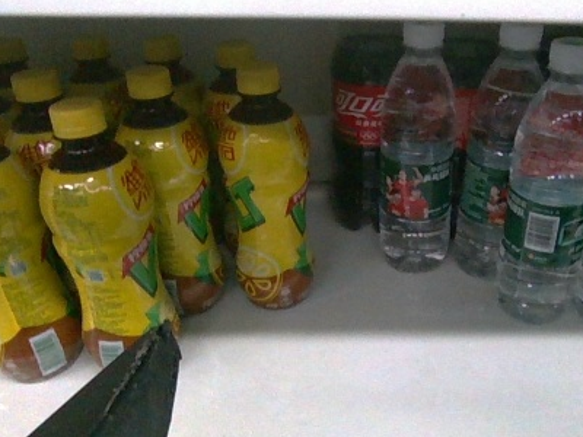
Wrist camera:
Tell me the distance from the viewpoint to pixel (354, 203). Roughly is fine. 58 centimetres
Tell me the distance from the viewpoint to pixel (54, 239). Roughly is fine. 39 centimetres
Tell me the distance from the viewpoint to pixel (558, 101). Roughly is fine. 38 centimetres
